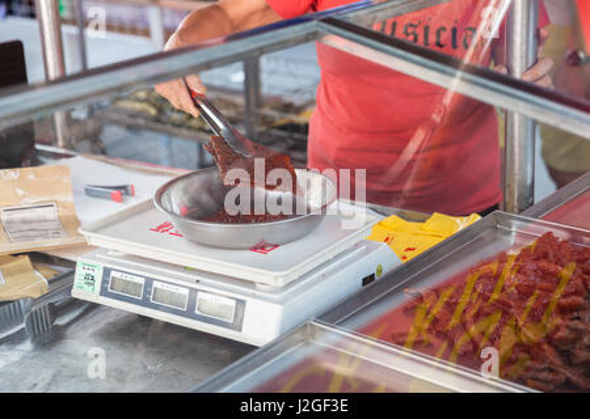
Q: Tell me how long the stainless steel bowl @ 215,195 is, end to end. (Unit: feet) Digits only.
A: 0.7
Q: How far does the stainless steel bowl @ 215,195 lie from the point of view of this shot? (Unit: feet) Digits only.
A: 5.0
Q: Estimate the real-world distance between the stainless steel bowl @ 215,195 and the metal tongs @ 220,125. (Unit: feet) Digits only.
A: 0.3
